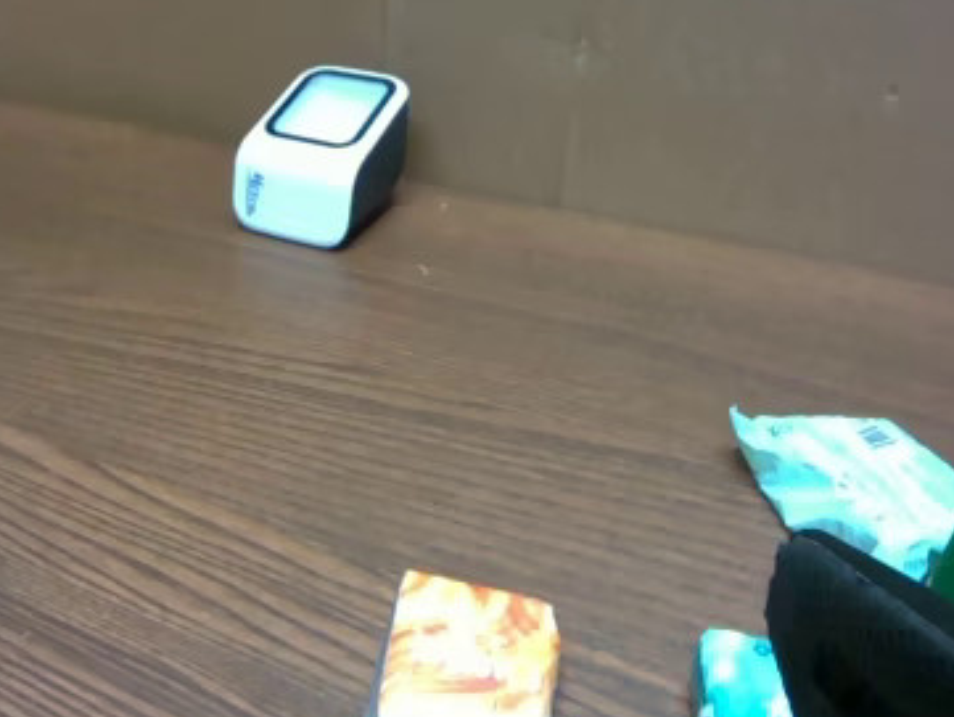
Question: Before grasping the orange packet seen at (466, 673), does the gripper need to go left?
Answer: no

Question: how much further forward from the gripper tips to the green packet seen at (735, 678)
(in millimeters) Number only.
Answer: 112

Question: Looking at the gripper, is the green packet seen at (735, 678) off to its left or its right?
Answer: right

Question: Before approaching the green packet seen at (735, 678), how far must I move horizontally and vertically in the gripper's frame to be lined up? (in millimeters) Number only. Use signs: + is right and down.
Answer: [113, 154]

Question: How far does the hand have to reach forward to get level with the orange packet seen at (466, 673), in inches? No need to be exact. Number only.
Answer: 4

